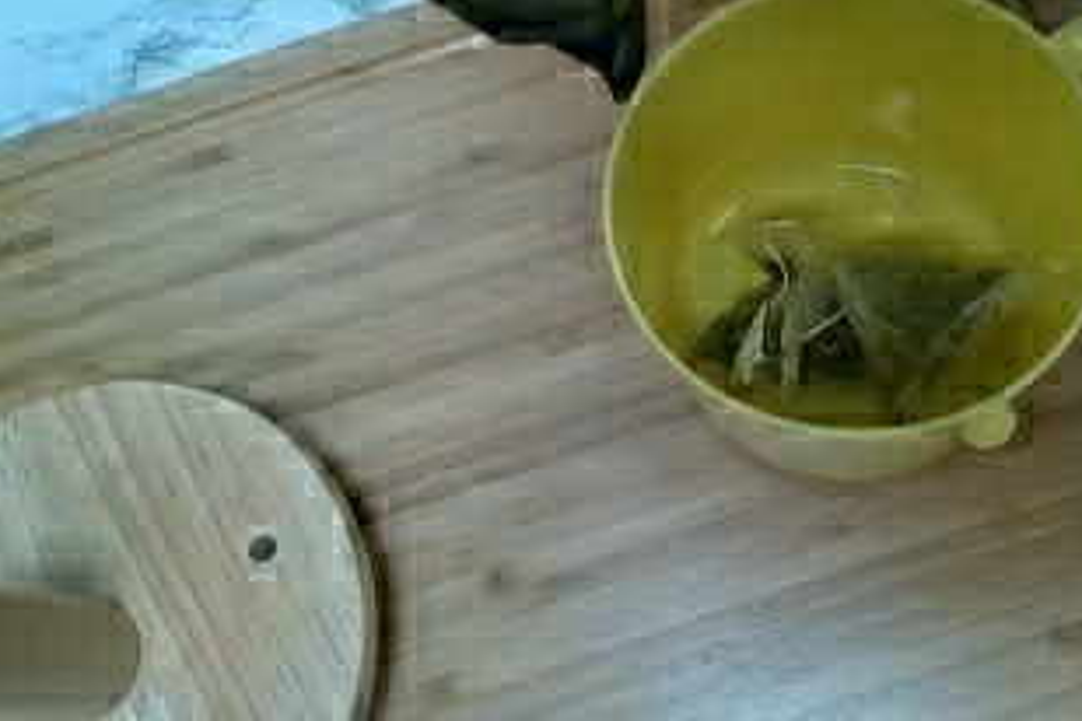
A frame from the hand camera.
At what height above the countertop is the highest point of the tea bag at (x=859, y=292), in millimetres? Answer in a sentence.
Its top is 43 mm up.
